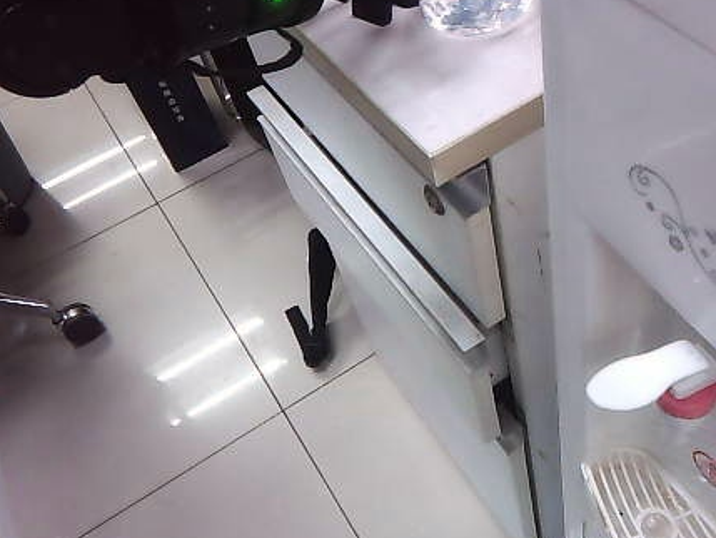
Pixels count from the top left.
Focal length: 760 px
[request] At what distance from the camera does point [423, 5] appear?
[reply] 0.50 m
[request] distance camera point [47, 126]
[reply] 1.92 m
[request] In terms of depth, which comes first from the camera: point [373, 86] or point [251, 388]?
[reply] point [373, 86]
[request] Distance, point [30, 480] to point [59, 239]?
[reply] 0.55 m
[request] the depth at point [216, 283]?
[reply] 1.47 m
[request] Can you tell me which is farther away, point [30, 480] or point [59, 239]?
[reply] point [59, 239]
